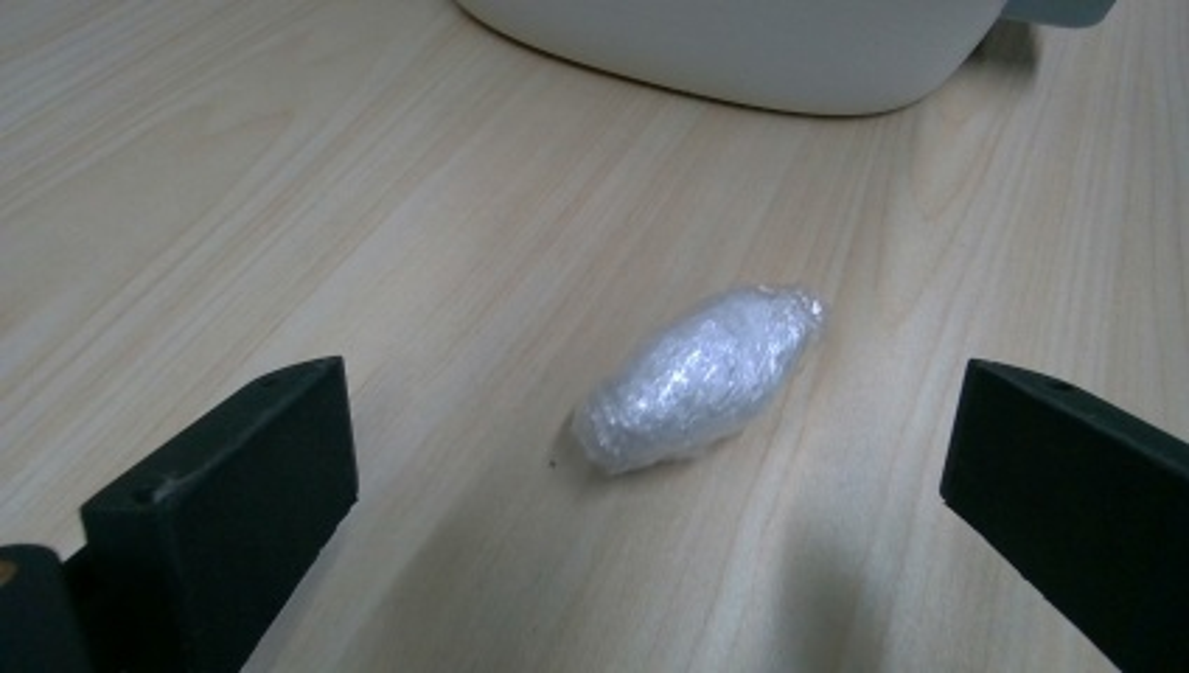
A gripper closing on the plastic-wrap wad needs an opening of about 2.3 cm.
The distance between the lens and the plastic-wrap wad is 11.2 cm.
